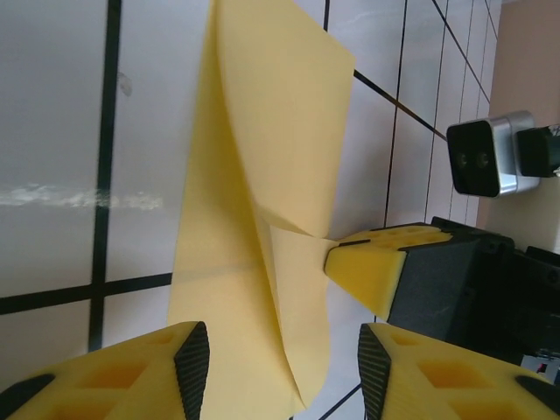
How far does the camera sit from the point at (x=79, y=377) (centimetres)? 6.4 centimetres
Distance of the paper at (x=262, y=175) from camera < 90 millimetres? no
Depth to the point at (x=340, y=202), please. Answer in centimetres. 19.4 centimetres
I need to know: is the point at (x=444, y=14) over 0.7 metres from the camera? no
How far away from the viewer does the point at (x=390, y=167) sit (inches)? 9.7 inches
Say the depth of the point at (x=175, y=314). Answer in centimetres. 11.4 centimetres
